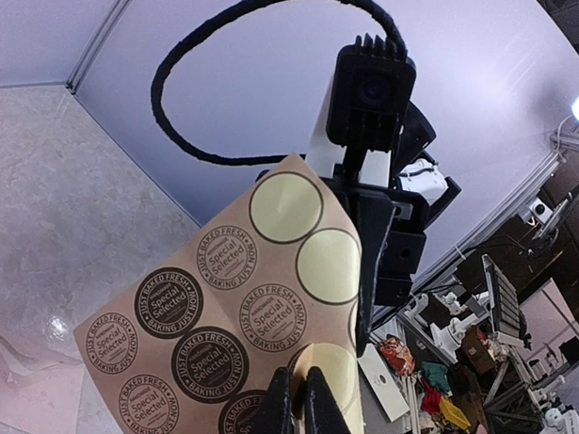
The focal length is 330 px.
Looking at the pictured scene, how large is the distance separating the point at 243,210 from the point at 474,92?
68.6cm

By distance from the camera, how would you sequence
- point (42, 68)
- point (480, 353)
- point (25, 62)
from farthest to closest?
point (480, 353) → point (42, 68) → point (25, 62)

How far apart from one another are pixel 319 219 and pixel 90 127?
751mm

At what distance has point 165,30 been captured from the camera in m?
0.671

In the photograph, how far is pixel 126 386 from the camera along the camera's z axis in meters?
0.101

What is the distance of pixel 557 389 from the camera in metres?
2.026

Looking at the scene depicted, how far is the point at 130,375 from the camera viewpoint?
4.03 inches

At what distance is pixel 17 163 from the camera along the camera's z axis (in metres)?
0.433

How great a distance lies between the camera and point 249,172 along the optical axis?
0.748 m

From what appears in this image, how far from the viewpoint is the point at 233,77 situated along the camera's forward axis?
0.684 meters

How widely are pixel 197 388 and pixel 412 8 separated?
739 millimetres

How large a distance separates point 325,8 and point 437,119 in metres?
0.333

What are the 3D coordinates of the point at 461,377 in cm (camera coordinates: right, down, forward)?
(178.2, 167.7, 285.9)

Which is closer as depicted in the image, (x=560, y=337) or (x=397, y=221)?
(x=397, y=221)

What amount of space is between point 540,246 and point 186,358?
682 millimetres

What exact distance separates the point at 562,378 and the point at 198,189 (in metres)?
3.343

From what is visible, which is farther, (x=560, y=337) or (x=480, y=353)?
(x=560, y=337)

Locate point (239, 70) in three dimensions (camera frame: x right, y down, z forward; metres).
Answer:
(-0.110, -0.321, 0.677)

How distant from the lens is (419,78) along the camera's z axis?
61.7 cm

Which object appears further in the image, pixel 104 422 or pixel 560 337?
pixel 560 337

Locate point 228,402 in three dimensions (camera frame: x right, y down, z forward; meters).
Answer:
(-0.021, 0.062, 0.098)

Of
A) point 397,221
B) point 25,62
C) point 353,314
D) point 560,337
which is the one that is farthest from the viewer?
point 560,337

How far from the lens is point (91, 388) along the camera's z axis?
31.5 cm
